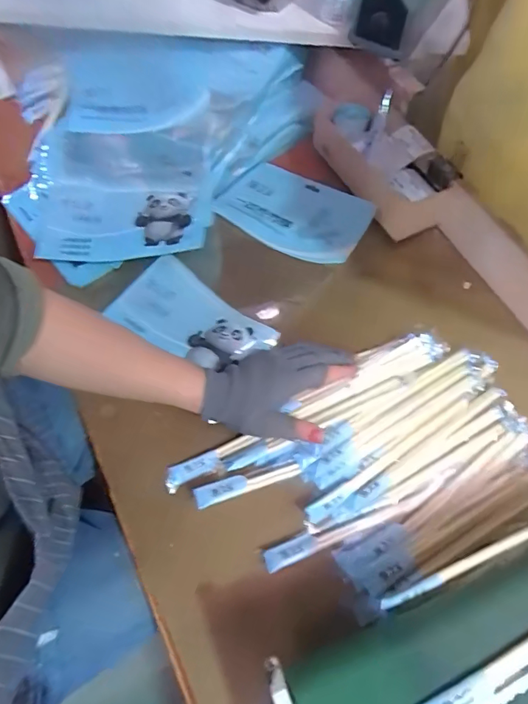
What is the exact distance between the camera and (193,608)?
1.430 feet

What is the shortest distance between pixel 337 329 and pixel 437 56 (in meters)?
0.375

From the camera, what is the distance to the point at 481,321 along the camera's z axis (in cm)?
55.2

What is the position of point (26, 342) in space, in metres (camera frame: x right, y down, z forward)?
(-0.203, -0.008, 0.398)

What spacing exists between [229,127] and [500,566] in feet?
1.938

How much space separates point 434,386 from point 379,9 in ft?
1.441

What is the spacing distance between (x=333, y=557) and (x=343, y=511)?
4.2 centimetres

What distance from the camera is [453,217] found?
1.859 ft

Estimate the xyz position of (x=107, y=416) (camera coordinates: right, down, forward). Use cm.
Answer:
(-17.2, 7.1, 51.2)

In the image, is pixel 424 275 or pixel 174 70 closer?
pixel 424 275

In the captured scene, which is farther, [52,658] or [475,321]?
[475,321]

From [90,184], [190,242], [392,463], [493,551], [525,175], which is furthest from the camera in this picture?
[90,184]

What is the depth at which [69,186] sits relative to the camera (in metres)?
0.600

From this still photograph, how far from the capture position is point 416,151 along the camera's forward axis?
1.867ft

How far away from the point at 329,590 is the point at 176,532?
6.17 inches

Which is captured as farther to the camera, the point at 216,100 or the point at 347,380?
the point at 216,100

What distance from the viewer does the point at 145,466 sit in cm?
48.9

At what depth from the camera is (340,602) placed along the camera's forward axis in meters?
0.422

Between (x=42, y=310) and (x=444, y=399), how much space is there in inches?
15.82

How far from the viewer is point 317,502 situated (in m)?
0.450

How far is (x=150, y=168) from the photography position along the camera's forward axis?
0.623 metres

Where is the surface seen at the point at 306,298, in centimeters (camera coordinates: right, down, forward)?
(5.3, -6.7, 58.2)

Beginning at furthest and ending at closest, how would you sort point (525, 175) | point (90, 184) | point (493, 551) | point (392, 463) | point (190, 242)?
point (90, 184), point (190, 242), point (392, 463), point (525, 175), point (493, 551)
